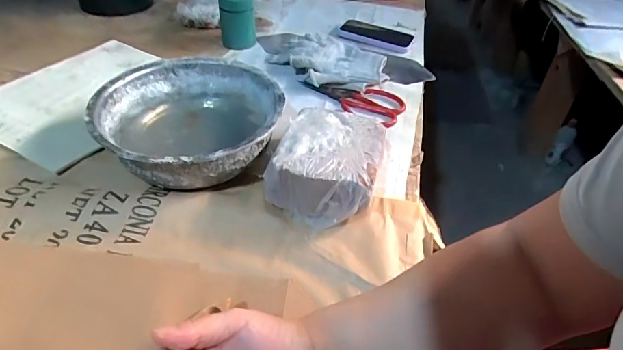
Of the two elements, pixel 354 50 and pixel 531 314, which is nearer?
pixel 531 314

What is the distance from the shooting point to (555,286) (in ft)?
0.972

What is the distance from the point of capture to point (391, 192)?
0.493 metres

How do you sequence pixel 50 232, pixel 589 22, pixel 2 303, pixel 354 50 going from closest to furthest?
pixel 2 303, pixel 50 232, pixel 354 50, pixel 589 22

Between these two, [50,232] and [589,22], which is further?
[589,22]

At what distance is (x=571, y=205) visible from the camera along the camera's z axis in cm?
25.9

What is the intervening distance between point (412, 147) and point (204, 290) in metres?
0.333

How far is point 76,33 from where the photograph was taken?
0.786m

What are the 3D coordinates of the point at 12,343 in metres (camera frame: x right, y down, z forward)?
(-0.247, 0.139, 0.345)

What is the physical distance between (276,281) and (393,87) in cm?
42.1

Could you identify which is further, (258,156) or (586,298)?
(258,156)

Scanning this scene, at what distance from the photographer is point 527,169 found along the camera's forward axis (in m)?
1.559

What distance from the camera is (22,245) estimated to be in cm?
41.5

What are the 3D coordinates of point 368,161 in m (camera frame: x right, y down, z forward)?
(0.062, -0.015, 0.437)

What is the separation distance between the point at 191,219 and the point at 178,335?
187 millimetres

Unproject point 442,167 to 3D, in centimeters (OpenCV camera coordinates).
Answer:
(52.0, -2.8, 156.8)

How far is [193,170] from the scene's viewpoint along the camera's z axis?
431mm

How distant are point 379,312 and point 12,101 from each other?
604 mm

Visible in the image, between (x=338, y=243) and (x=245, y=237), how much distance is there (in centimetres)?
9.8

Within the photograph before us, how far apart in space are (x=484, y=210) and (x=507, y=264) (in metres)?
1.367

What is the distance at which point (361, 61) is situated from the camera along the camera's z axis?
0.684m

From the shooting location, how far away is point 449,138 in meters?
1.646

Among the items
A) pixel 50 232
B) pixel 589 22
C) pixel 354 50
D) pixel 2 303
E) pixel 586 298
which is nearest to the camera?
pixel 586 298
